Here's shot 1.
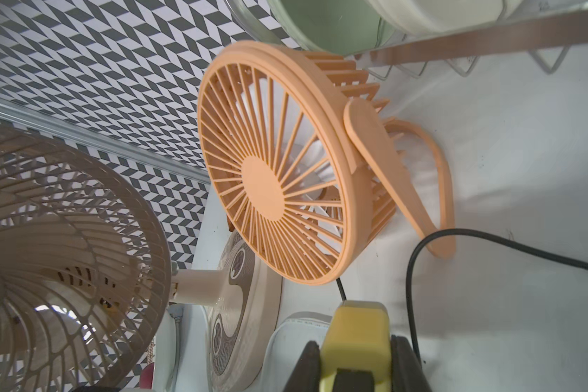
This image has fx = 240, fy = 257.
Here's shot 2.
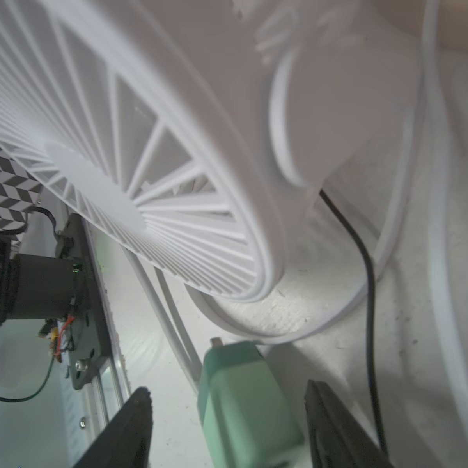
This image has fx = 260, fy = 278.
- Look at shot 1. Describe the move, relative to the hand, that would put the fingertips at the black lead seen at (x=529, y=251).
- right 8.7 cm, up 2.4 cm and forward 2.5 cm
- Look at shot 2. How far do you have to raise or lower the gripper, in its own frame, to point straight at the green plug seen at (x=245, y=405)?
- down 0.8 cm
